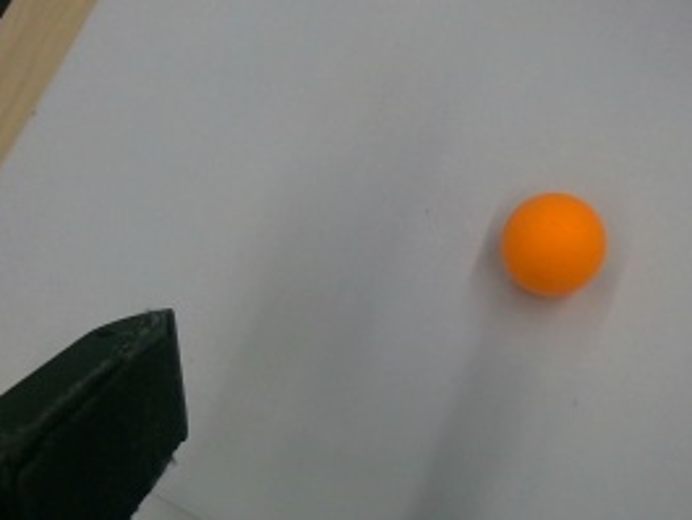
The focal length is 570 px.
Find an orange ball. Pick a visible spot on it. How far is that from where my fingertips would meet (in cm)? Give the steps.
Where the fingertips would meet: pixel (458, 330), depth ≈ 11.4 cm
Orange ball: pixel (554, 233), depth ≈ 21.1 cm
Forward = object depth - fingertip depth = 21.1 - 11.4 = 9.7 cm
Right of the fingertips ≈ 4.4 cm
Down from the fingertips ≈ -3.0 cm
Straight-line distance = √(forward² + right² + down²) = √(9.7² + 4.4² + (-3.0)²) = 11.1 cm
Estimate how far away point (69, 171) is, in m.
0.311
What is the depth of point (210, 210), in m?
0.286
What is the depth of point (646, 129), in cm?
25.4
